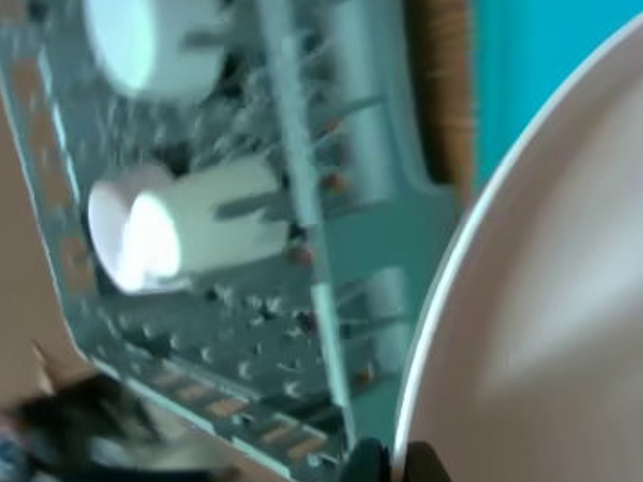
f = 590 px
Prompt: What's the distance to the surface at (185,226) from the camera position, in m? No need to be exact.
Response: ~0.38 metres

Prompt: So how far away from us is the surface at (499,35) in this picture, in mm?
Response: ~287 millimetres

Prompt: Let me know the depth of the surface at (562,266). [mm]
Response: ~109 millimetres

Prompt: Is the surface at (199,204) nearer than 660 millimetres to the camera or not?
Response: yep

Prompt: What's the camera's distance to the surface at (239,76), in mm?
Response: ~430 millimetres

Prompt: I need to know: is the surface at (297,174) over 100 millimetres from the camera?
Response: yep

